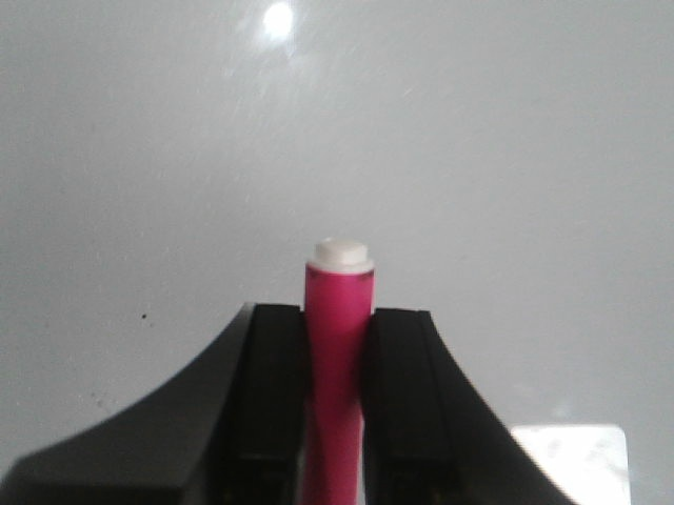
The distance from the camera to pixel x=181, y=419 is 7 centimeters.
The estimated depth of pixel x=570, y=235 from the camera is 21 centimeters.
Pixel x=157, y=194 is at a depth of 21 centimeters.
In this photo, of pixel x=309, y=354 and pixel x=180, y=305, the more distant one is pixel x=180, y=305.
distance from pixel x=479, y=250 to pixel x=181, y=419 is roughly 16 centimeters
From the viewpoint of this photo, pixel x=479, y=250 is 21 centimeters away.
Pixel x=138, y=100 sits 21 centimeters from the camera.
